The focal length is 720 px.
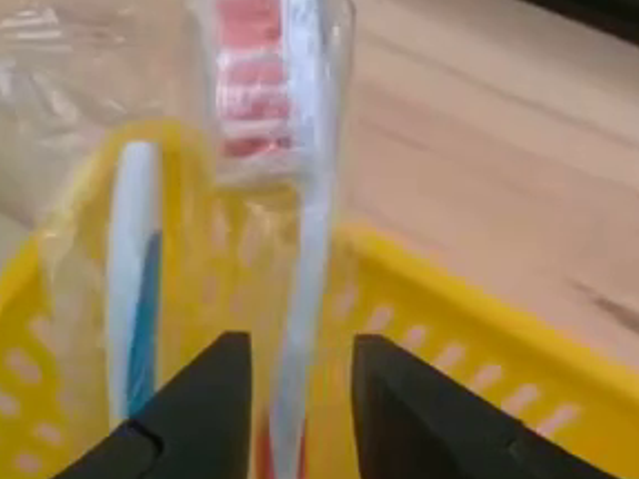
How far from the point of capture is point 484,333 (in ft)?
0.409

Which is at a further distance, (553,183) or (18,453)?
(553,183)

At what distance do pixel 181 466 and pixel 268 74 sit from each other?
70mm

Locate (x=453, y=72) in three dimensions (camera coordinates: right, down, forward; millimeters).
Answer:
(38, -48, 212)

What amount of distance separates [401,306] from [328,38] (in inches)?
1.83

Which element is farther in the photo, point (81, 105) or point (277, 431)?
point (81, 105)

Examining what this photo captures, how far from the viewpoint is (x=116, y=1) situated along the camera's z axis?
0.210 meters

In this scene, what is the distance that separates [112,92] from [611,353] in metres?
0.145

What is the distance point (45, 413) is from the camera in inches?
4.86

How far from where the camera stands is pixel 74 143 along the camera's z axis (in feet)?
0.619

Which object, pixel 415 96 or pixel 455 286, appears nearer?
pixel 455 286

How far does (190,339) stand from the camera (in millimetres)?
123

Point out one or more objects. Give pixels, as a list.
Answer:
- clear-wrapped toothbrush (257, 43)

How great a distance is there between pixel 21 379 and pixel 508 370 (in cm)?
8.3

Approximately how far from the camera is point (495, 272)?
18.7 cm

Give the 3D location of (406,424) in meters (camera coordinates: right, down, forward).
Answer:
(0.009, 0.020, 0.081)

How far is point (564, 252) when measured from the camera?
0.192m

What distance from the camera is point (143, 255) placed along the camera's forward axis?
0.383ft
